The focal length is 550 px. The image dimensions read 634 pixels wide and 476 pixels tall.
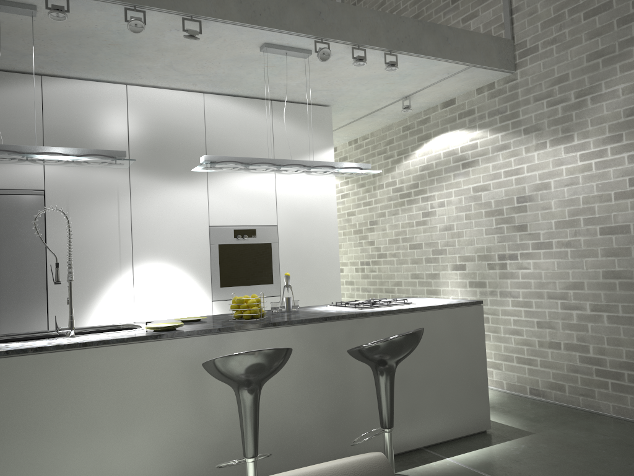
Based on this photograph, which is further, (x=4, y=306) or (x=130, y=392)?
(x=4, y=306)

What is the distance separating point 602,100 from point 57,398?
433 cm

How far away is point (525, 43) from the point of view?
196 inches

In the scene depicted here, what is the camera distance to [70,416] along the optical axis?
276cm

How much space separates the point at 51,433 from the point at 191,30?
255 cm

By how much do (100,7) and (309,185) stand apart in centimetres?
272

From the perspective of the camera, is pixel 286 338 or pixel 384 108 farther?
pixel 384 108

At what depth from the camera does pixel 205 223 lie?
5.12 meters

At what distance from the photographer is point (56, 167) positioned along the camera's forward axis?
4538mm

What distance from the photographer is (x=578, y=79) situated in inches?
178

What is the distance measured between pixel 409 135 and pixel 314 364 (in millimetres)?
3788

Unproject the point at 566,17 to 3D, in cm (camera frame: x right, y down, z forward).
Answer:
(210, -185, 461)

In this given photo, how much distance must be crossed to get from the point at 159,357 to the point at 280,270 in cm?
253

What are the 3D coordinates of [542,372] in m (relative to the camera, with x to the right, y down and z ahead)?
(2.01, 1.20, 4.90)

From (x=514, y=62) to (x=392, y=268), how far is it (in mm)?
2793

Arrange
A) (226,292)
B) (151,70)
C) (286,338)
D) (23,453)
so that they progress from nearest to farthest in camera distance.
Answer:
(23,453) < (286,338) < (151,70) < (226,292)

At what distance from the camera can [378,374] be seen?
3.09 m

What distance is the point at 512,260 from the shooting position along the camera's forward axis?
5167 millimetres

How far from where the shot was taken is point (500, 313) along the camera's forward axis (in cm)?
531

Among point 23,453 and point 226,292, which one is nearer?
point 23,453

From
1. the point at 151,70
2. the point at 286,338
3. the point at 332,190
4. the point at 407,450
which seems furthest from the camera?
the point at 332,190

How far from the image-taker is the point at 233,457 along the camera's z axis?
3147 millimetres

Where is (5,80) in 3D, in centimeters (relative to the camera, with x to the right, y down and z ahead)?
(-250, -126, 440)
